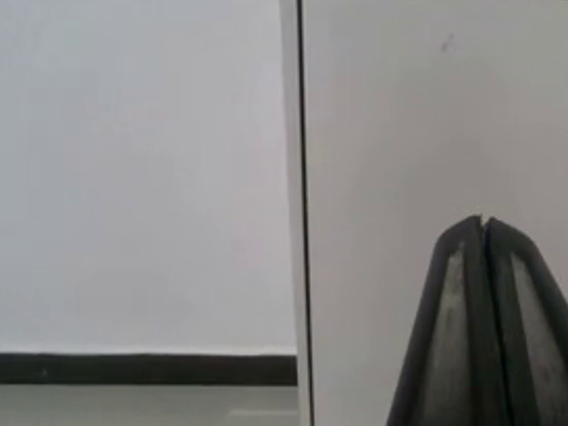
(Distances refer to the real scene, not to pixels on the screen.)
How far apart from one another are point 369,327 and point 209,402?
0.536m

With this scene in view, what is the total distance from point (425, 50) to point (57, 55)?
1.477 ft

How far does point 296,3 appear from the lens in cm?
35.3

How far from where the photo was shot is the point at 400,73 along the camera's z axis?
0.377m

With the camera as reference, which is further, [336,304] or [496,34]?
[336,304]

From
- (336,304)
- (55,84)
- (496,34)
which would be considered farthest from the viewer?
(55,84)

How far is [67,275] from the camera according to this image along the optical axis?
900mm

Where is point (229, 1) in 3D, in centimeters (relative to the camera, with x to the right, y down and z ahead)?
(-4.4, -19.0, 65.5)

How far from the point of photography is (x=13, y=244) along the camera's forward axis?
2.868 ft

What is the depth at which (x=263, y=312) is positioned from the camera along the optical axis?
0.921m

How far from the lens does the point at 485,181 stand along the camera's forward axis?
1.379ft

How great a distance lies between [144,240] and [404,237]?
18.32 inches

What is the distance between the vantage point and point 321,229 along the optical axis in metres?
0.450

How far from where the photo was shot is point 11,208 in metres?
0.841

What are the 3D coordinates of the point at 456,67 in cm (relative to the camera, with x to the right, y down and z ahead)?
(9.5, -8.0, 37.1)

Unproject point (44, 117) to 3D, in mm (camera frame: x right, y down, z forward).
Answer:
(-232, -94, 757)

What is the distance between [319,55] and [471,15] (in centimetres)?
8.2

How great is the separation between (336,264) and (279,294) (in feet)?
1.409

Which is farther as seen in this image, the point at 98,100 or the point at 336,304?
the point at 98,100

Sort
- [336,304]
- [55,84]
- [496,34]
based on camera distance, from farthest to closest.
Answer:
[55,84] > [336,304] > [496,34]

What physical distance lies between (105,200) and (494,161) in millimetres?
520

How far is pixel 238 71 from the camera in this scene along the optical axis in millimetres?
699

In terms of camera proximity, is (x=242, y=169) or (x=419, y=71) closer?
(x=419, y=71)
